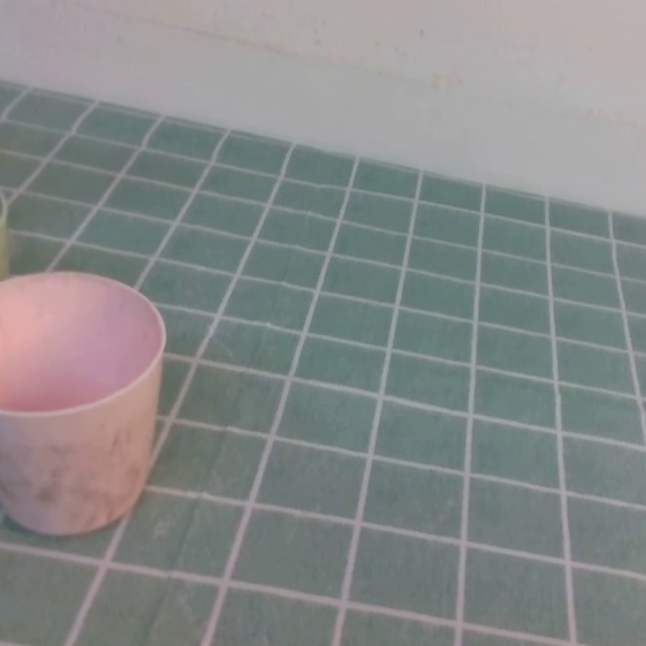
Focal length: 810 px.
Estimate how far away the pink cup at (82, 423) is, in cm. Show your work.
True size ≈ 9.5 cm
Edge pixels: (82, 273), (82, 532)
Size in pixels = 532 - 273 = 259 px
Depth = focal length · true size / size in pixels = 810 · 9.5 / 259 = 29.7 cm
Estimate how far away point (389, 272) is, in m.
0.46
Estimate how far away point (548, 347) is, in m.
0.44
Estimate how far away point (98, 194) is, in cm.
46.0
